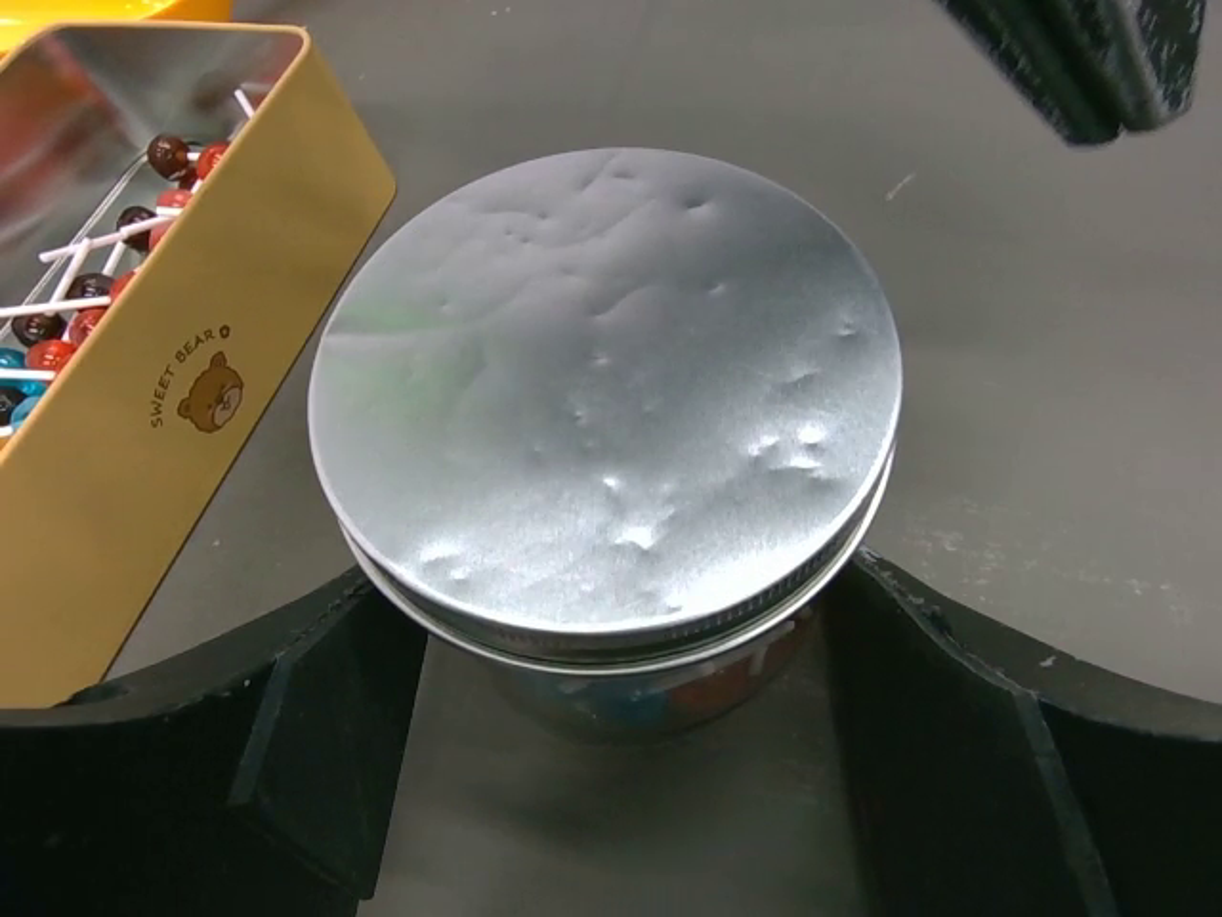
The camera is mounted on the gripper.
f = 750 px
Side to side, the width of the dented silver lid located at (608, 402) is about 80 millimeters.
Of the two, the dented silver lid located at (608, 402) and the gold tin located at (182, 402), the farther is the gold tin.
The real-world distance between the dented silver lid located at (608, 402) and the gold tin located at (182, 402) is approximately 135 millimeters.
